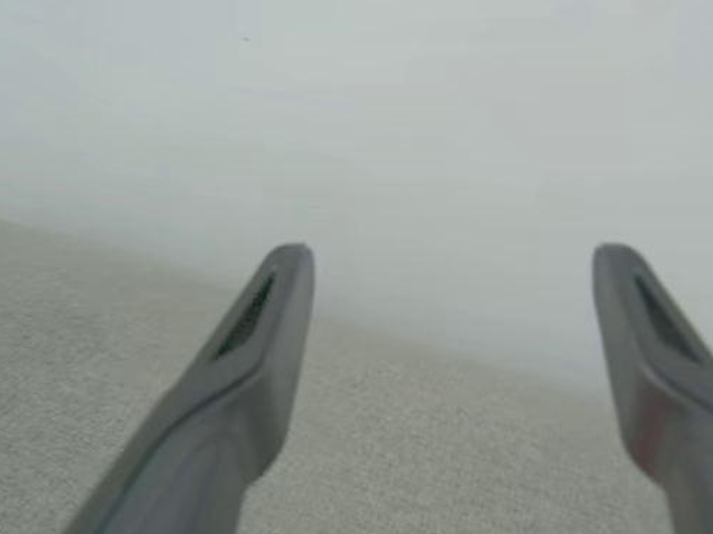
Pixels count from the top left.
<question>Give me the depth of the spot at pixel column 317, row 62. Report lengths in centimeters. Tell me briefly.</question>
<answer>In camera coordinates, the spot at pixel column 317, row 62 has a depth of 62.6 centimeters.</answer>
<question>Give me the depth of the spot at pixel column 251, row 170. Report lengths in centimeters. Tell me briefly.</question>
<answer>In camera coordinates, the spot at pixel column 251, row 170 has a depth of 70.2 centimeters.</answer>
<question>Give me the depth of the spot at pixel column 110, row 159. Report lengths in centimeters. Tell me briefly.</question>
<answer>In camera coordinates, the spot at pixel column 110, row 159 has a depth of 78.5 centimeters.</answer>
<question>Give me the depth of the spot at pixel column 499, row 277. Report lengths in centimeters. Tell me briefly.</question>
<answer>In camera coordinates, the spot at pixel column 499, row 277 has a depth of 61.7 centimeters.</answer>
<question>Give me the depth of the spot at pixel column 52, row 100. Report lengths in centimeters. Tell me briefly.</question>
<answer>In camera coordinates, the spot at pixel column 52, row 100 has a depth of 79.3 centimeters.</answer>
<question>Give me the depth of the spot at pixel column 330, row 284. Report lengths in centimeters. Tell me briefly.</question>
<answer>In camera coordinates, the spot at pixel column 330, row 284 has a depth of 70.2 centimeters.</answer>
